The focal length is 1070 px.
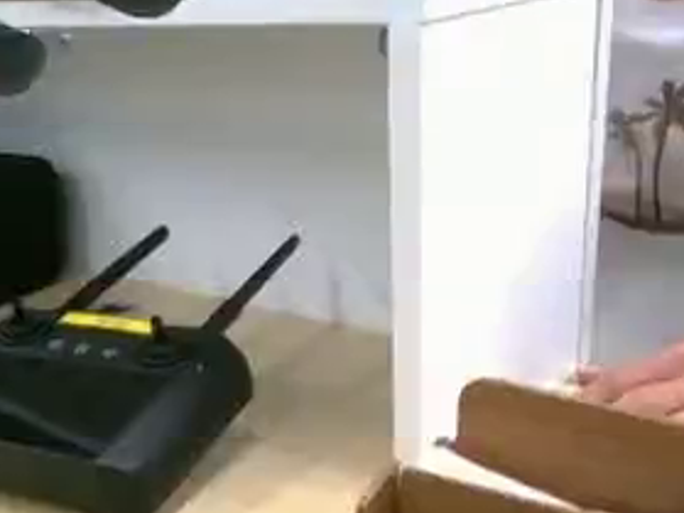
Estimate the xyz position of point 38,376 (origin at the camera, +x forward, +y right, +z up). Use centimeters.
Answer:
(57.9, -17.0, -6.7)

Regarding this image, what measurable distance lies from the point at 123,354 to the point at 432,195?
19.8 centimetres

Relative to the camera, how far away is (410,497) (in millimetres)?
326

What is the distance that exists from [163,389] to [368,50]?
27.8cm

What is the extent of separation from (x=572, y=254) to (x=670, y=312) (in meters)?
0.329

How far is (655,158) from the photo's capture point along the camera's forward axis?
893mm

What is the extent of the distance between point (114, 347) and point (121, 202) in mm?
283

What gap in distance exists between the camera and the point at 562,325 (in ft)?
2.119

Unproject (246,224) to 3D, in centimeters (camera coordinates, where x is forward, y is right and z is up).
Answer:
(79.9, -7.3, 2.3)

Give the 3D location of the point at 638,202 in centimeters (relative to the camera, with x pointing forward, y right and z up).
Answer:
(91.9, 23.3, 4.0)

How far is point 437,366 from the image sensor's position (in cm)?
53.1

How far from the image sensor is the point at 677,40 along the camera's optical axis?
2.787 feet

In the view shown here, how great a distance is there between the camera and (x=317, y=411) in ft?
2.184

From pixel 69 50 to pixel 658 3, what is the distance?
0.440 meters

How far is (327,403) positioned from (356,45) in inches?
9.09

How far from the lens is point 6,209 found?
82.9 cm

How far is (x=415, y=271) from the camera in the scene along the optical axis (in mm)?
505

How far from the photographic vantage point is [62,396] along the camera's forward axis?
1.836 ft
